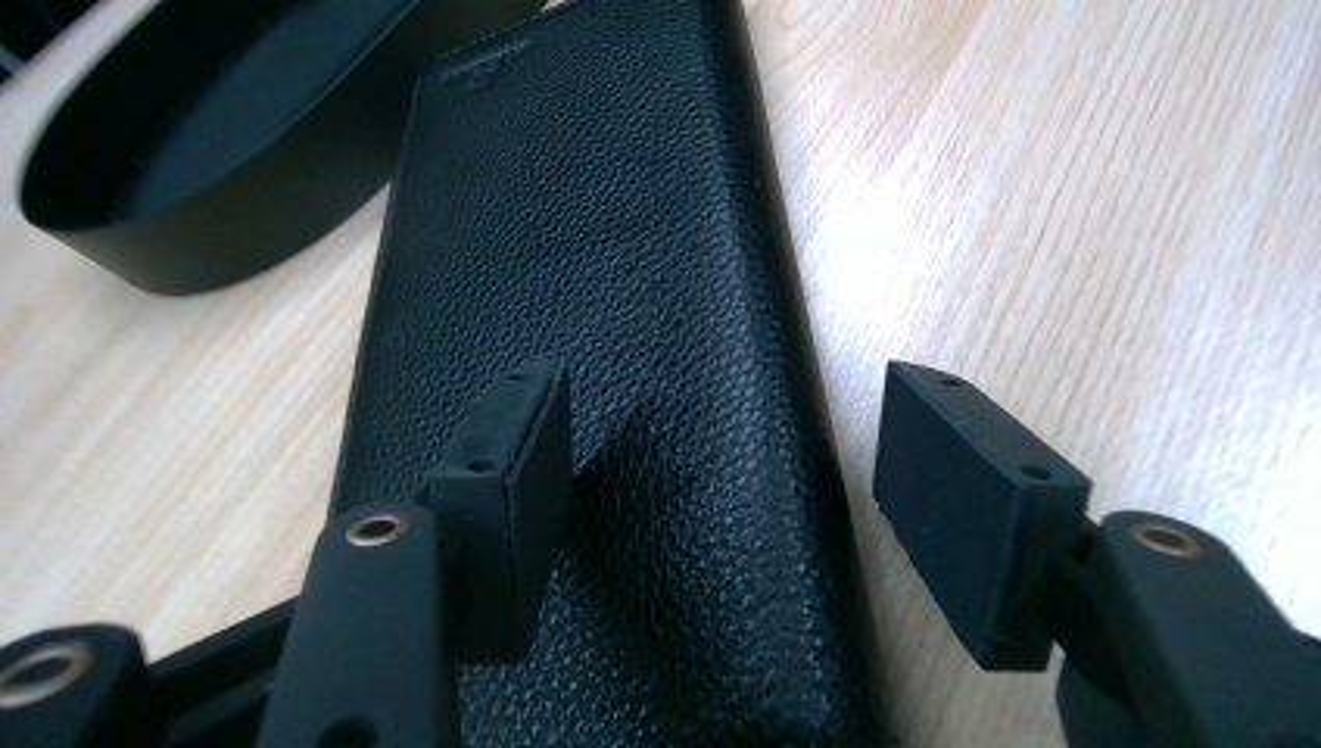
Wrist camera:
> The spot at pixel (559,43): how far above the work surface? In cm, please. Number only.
1.7
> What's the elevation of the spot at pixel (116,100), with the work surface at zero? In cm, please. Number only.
2.1
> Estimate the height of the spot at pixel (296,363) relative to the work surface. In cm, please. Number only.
0.0
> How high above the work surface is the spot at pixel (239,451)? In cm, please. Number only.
0.0
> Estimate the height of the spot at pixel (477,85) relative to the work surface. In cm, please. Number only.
1.8
